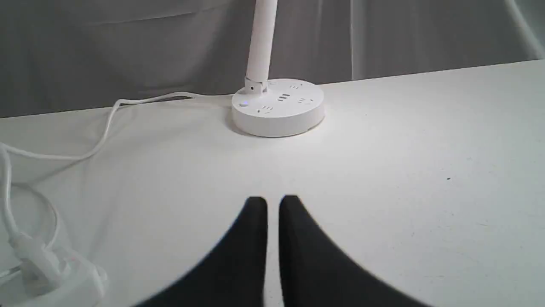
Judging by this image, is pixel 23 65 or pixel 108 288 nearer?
pixel 108 288

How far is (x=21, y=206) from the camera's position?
1.462ft

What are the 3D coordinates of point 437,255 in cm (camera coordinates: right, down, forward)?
(15.2, 11.1, 34.5)

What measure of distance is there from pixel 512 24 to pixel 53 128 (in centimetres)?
146.6

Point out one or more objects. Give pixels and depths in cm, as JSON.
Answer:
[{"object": "white plug block", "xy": [47, 273], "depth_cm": 30.2}]

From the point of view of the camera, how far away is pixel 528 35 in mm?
1395

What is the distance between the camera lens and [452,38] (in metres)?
1.353

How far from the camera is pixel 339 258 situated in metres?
0.080

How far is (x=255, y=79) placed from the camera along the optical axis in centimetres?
58.2

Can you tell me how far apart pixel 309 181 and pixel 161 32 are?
0.918 m

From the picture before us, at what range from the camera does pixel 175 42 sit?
1218 mm

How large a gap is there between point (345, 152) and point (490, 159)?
0.171 m

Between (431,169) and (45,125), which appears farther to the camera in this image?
(45,125)

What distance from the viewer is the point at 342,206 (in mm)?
410

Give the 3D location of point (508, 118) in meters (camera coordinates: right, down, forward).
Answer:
(0.340, -0.018, 0.547)

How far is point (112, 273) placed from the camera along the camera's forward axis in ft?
1.152

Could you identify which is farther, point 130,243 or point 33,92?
point 33,92

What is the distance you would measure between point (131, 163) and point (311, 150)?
24.1 cm
